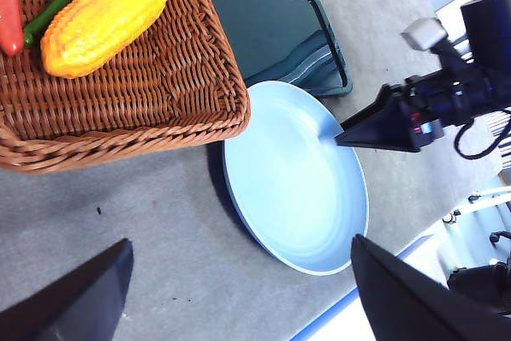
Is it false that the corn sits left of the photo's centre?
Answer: no
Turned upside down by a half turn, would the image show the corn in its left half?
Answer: no
